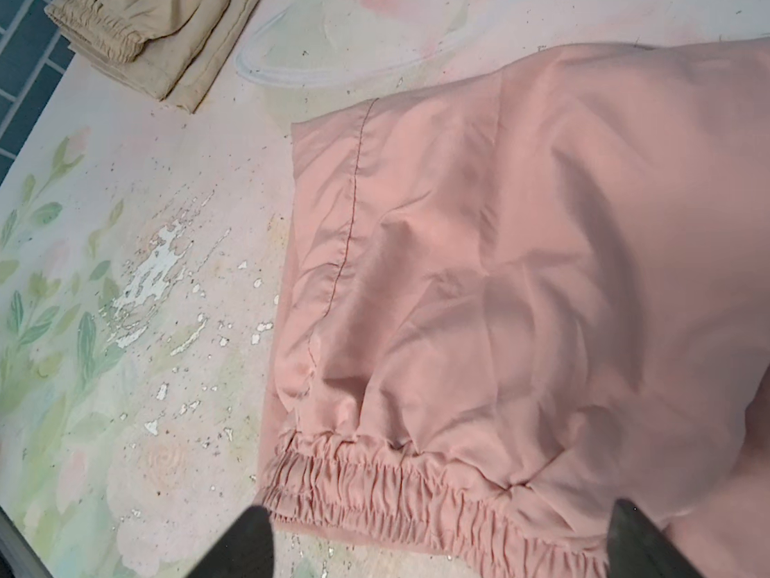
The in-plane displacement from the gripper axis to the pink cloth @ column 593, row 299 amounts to 3.0 in to the right and 1.0 in down.
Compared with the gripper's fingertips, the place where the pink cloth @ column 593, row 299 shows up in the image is higher.
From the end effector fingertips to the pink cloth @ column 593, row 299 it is 5.7 in.
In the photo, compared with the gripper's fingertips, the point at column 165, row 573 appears lower.
